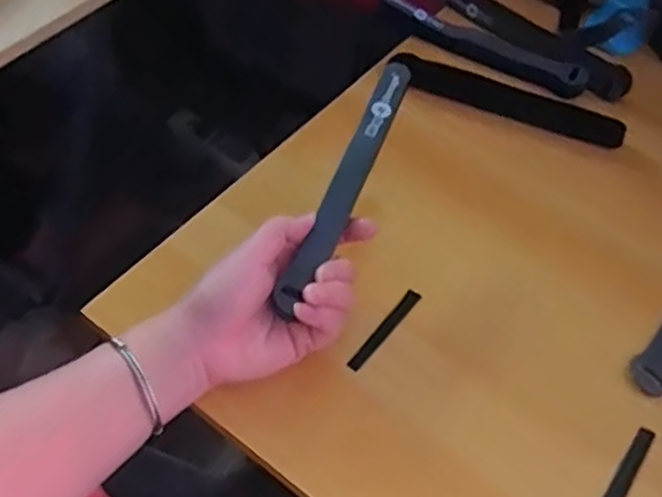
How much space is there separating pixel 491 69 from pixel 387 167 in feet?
0.596

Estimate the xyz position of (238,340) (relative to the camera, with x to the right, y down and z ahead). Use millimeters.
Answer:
(-53, 53, 388)

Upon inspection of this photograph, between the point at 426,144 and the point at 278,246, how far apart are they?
19.2cm

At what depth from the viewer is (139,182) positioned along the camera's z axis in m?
1.031

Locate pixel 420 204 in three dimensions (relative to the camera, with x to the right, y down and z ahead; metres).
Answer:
(0.067, -0.033, 0.509)

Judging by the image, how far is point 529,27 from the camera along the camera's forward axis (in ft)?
2.229

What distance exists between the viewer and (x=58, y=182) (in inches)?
35.51

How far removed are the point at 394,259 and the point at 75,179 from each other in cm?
60.0

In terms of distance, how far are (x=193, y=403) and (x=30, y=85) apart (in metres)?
0.575

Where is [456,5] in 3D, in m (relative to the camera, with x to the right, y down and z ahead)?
(0.129, -0.251, 0.701)

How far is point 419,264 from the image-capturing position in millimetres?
480

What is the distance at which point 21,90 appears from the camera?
0.803 m

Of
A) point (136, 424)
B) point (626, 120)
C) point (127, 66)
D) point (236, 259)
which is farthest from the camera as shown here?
point (127, 66)

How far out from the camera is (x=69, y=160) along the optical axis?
901 millimetres

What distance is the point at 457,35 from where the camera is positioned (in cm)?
65.0

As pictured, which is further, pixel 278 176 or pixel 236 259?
pixel 278 176

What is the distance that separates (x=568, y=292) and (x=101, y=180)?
694 millimetres

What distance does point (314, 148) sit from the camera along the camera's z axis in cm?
53.7

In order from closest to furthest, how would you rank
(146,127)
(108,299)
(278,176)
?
(108,299)
(278,176)
(146,127)

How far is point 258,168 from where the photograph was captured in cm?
51.6

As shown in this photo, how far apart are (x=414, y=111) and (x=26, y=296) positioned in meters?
0.635

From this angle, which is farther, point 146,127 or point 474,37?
point 146,127

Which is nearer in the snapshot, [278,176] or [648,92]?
[278,176]
